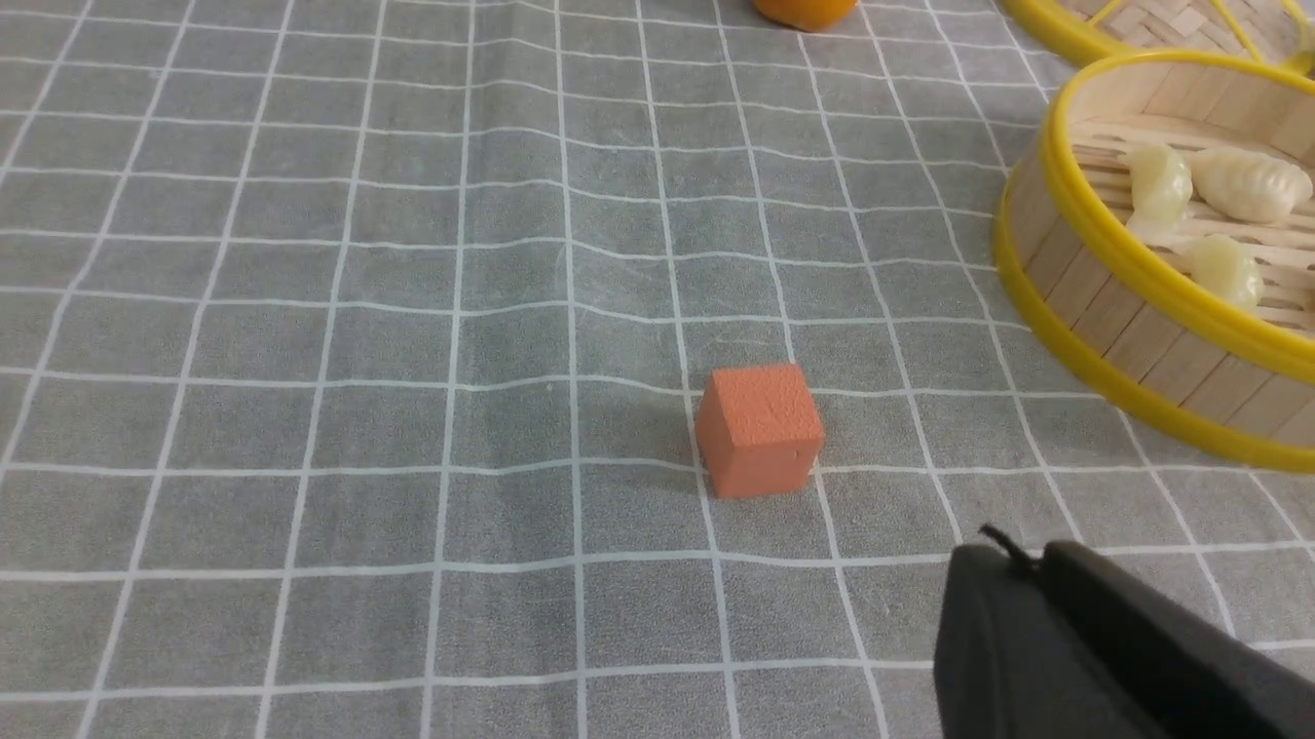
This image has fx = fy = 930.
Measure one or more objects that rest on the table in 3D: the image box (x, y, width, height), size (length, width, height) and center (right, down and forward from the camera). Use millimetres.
orange cube: [696, 363, 129, 135], [40, 37, 33], [35, 25, 344] mm

